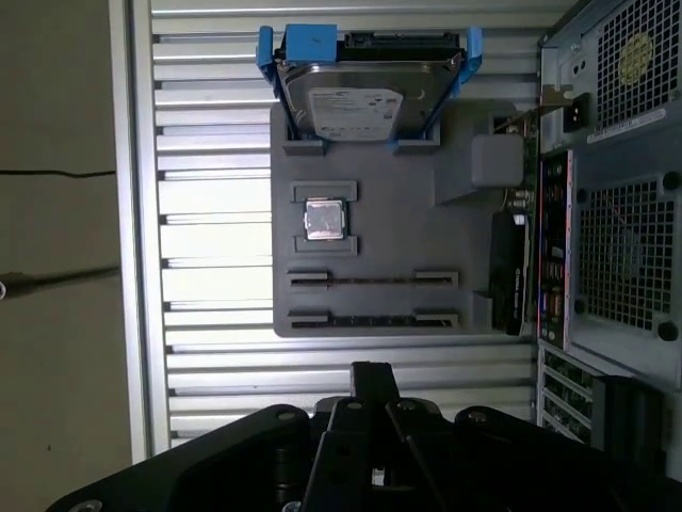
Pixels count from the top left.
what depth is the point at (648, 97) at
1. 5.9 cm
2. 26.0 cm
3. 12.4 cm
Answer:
2. 26.0 cm
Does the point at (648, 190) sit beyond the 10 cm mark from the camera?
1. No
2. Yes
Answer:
2. Yes
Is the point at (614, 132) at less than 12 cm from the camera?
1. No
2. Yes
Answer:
1. No
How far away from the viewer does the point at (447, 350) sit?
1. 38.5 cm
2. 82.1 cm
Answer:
1. 38.5 cm
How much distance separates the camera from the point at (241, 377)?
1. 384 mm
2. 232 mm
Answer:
1. 384 mm
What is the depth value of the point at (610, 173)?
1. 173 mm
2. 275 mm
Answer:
2. 275 mm
